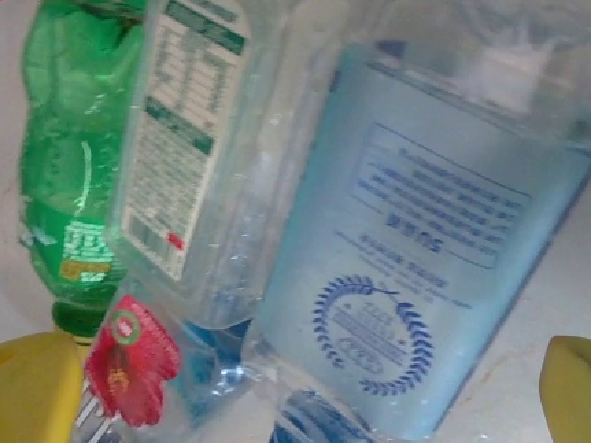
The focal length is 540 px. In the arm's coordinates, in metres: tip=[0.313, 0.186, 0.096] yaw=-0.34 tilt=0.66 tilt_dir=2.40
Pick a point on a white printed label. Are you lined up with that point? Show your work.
White printed label: pixel (202, 52)
Where the gripper would land if lowered vertically: (381, 307)
Error right in the image: about -0.047 m
Error up in the image: about 0.052 m
Image right, in the arm's axes = (cos(yaw), sin(yaw)) = (cos(-0.34), sin(-0.34)) = (0.943, -0.333)
Image up, in the arm's axes = (-sin(yaw), cos(yaw)) = (0.333, 0.943)
Move = error right * image right + error up * image up = -0.047 * (0.943, -0.333) + 0.052 * (0.333, 0.943) = (-0.027, 0.065) m
Target = tip + move = (0.313, 0.186) + (-0.027, 0.065) = (0.286, 0.251) m
Distance to move = sqrt((-0.027)^2 + 0.065^2) = 0.070 m
Lined up (within 0.02 m)? 0.070 >= 0.02, so no
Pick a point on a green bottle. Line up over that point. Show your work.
Green bottle: pixel (82, 45)
Where the gripper would land if lowered vertically: (381, 307)
Error right in the image: about -0.109 m
Error up in the image: about 0.054 m
Image right, in the arm's axes = (cos(yaw), sin(yaw)) = (cos(-0.34), sin(-0.34)) = (0.943, -0.333)
Image up, in the arm's axes = (-sin(yaw), cos(yaw)) = (0.333, 0.943)
Move = error right * image right + error up * image up = -0.109 * (0.943, -0.333) + 0.054 * (0.333, 0.943) = (-0.085, 0.087) m
Target = tip + move = (0.313, 0.186) + (-0.085, 0.087) = (0.228, 0.273) m
Distance to move = sqrt((-0.085)^2 + 0.087^2) = 0.122 m
Already lined up (within 0.02 m)? 0.122 >= 0.02, so no
